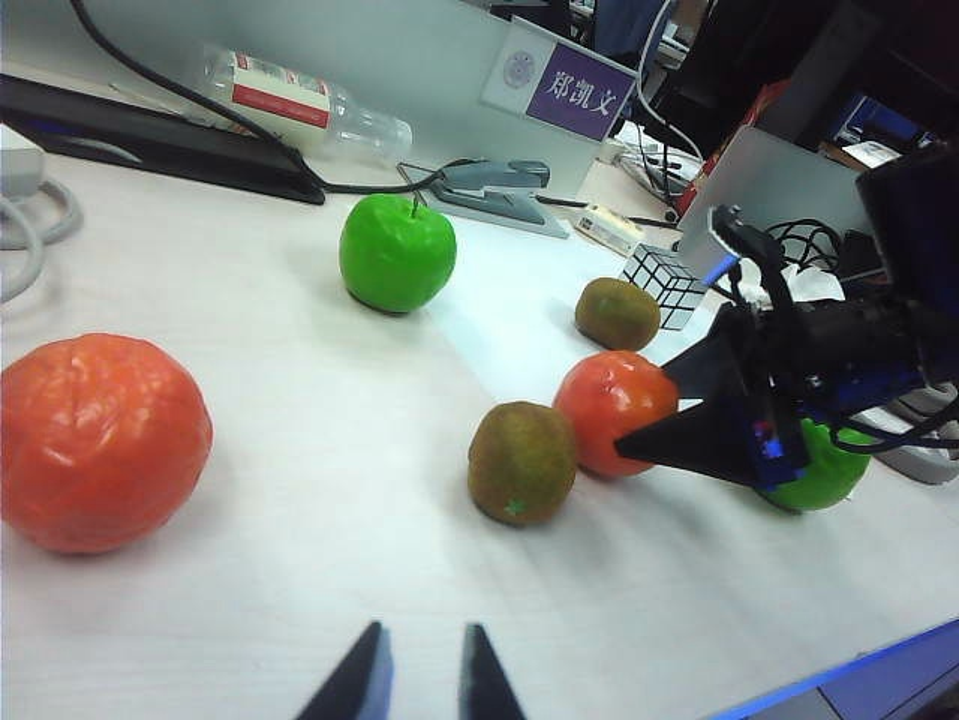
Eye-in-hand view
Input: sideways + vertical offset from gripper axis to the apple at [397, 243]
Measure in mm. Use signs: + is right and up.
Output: (-55, -66)
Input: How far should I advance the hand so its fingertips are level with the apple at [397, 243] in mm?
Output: 354
